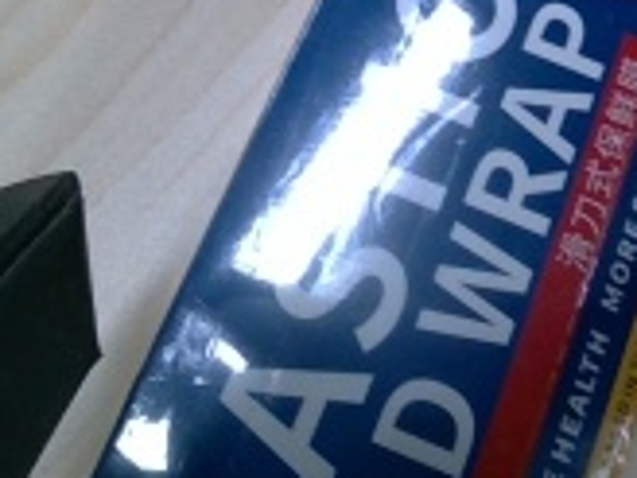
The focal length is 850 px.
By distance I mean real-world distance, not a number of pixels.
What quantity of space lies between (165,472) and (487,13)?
6.0 centimetres

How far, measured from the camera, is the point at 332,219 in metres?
0.089

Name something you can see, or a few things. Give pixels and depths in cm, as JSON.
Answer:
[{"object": "box", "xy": [444, 219], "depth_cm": 9.0}]

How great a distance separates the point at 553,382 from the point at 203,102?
0.080 metres

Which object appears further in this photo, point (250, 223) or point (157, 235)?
point (157, 235)

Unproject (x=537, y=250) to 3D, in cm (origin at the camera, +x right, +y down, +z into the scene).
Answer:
(2.3, 0.1, 8.9)

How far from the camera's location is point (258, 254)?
0.088m

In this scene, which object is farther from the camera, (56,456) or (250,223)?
(56,456)

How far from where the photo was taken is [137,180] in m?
0.140

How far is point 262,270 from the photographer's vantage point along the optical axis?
8.8 centimetres

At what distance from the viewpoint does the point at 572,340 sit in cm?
8.8

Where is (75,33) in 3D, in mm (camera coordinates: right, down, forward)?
(-41, -35, 142)

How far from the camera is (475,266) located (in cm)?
8.9

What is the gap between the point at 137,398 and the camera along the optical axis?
8.6 centimetres

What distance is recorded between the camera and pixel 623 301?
0.090 m

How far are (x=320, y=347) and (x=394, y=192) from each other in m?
0.018

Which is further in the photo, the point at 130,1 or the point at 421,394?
the point at 130,1
